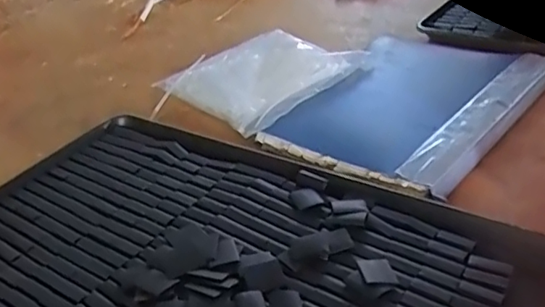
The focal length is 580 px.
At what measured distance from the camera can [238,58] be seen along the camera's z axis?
0.80 meters

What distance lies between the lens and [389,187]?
0.55 metres

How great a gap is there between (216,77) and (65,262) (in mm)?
339

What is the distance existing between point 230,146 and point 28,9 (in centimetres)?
77.4

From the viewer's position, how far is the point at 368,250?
18.88 inches

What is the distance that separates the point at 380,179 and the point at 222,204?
153 mm

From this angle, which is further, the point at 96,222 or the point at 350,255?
the point at 96,222

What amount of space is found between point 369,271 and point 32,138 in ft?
1.66

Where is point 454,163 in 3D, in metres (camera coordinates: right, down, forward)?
(0.176, 0.010, 0.560)

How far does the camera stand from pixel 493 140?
60.0 centimetres

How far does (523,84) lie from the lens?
2.187 ft

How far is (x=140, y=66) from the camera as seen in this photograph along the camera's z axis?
35.92 inches

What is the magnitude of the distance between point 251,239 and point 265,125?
0.19 metres

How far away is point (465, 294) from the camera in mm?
431

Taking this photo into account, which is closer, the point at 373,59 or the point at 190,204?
the point at 190,204

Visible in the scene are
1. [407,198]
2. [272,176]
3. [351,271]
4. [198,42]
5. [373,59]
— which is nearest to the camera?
[351,271]

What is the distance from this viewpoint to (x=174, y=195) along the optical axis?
57.6 cm

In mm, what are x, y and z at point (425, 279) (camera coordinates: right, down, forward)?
(118, 98, 446)

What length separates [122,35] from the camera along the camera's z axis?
1.02 m

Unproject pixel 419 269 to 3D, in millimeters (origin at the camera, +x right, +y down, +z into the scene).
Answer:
(116, 92, 457)

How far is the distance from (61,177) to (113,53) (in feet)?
1.24

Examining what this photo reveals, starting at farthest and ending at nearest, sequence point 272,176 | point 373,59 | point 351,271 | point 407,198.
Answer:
point 373,59 > point 272,176 > point 407,198 > point 351,271
